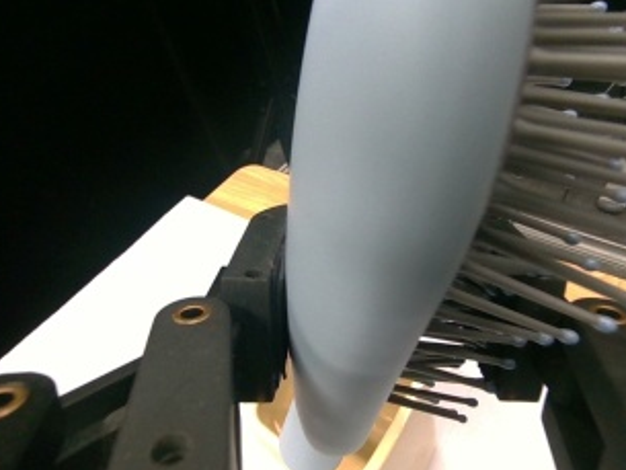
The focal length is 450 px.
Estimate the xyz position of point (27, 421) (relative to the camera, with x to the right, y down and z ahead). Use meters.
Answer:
(-0.034, 0.022, 0.056)

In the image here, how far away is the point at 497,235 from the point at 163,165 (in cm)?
127.0

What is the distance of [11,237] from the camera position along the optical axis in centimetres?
98.2

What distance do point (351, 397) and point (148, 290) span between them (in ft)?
1.411

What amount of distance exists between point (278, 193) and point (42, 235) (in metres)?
0.737

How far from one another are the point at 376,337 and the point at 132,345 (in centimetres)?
41.2

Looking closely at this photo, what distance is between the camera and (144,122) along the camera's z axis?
3.777 ft

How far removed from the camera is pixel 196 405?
55 mm

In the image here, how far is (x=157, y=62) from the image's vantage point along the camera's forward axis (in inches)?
44.17

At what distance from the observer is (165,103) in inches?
46.70

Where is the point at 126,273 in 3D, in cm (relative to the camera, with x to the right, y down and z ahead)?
(-20.2, 4.2, 49.6)

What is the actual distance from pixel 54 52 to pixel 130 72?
6.92 inches

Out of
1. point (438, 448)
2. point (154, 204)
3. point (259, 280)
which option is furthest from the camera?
point (154, 204)

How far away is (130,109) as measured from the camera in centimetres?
110.8

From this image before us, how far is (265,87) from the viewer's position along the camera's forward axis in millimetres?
1441

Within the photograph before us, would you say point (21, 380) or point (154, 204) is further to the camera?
point (154, 204)

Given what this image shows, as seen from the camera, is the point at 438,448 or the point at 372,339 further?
the point at 438,448

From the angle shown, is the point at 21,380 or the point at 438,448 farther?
the point at 438,448

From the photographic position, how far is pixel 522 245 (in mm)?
67

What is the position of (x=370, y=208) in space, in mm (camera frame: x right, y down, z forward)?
(7, -3, 52)

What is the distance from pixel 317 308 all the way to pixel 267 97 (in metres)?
1.475

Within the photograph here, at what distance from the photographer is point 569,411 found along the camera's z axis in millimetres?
65

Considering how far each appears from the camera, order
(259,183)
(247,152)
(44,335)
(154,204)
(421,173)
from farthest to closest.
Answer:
(247,152) → (154,204) → (259,183) → (44,335) → (421,173)
